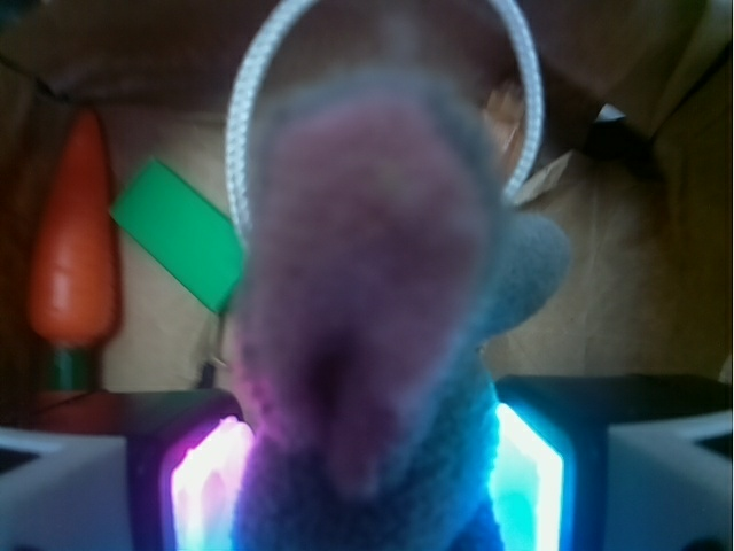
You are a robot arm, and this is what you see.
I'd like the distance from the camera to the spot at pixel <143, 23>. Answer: Close to 13.2 centimeters.
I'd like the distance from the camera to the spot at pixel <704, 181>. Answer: Close to 10.2 centimeters.
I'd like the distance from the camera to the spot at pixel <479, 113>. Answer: Close to 14.5 centimeters.
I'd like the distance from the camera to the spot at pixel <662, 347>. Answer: Close to 15.3 centimeters.
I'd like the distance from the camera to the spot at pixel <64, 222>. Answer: Close to 15.1 centimeters.
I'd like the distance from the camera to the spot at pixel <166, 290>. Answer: Close to 16.1 centimeters.
